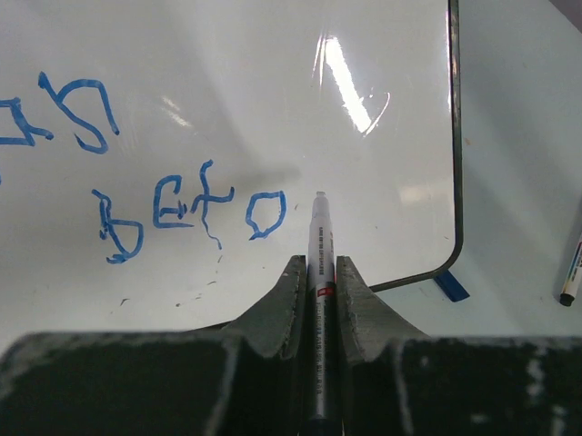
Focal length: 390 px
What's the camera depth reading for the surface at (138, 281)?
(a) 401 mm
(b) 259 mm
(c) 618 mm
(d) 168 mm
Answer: b
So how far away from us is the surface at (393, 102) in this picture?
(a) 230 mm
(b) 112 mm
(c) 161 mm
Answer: a
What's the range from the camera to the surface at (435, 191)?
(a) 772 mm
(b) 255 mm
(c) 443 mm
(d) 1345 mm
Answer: b
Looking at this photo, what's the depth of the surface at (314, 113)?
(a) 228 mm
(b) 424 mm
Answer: a
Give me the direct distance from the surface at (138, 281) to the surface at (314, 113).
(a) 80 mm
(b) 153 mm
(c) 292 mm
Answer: b
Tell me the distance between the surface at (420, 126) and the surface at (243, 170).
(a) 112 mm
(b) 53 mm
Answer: a
